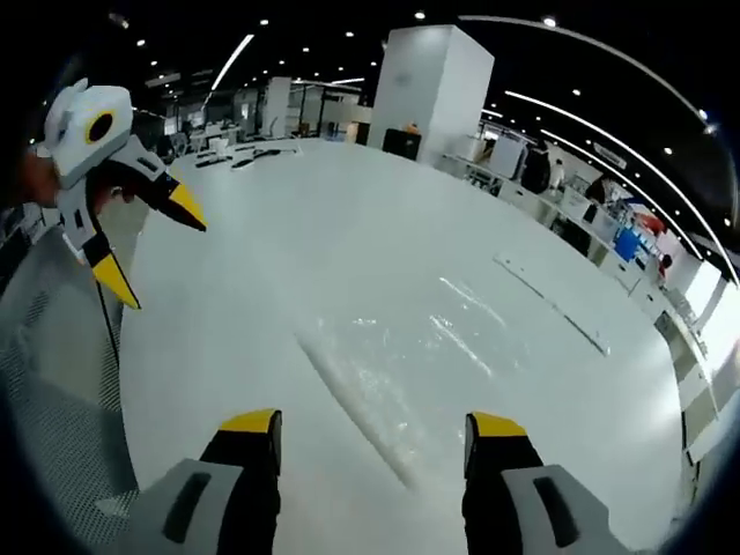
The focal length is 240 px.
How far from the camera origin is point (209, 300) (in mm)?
232

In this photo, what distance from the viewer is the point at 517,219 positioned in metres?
0.748

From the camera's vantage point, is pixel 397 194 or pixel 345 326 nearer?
pixel 345 326

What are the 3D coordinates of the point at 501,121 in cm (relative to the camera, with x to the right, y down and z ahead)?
(282.4, -379.9, 371.0)

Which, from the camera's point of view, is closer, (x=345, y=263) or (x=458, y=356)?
(x=458, y=356)

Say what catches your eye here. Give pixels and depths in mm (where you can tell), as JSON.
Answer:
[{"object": "chair", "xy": [58, 370]}, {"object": "bag", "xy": [399, 364], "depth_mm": 221}, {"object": "thin flat strip", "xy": [553, 303], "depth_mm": 360}]

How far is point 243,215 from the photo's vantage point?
0.392 m

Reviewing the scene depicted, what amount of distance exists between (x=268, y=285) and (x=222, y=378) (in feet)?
0.418

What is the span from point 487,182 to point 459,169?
0.349m

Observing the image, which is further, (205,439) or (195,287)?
(195,287)

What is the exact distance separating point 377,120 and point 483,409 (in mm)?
2810

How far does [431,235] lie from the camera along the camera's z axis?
451 millimetres

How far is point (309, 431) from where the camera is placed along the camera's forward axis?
6.21 inches

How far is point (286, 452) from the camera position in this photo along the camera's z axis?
0.463 ft

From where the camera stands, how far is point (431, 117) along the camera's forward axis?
1743mm

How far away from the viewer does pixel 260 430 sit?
0.075 metres

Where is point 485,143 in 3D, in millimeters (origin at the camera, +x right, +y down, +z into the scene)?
(1073, -1441, 1782)

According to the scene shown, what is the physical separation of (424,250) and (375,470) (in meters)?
0.336
